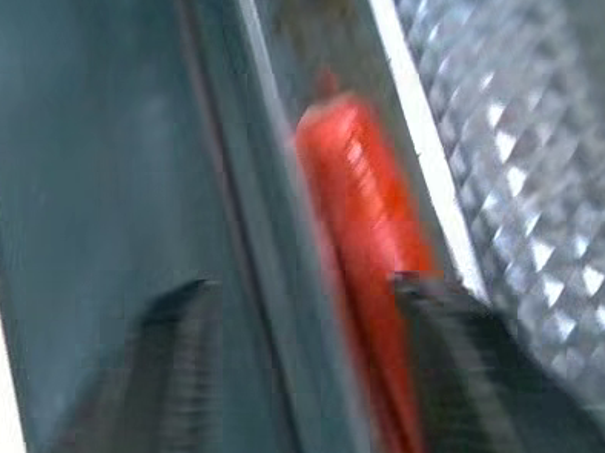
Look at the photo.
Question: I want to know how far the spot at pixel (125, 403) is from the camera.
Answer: 6.6 cm.

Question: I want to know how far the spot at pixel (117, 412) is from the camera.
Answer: 6.5 cm.

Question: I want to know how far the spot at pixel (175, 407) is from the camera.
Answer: 6.5 cm.

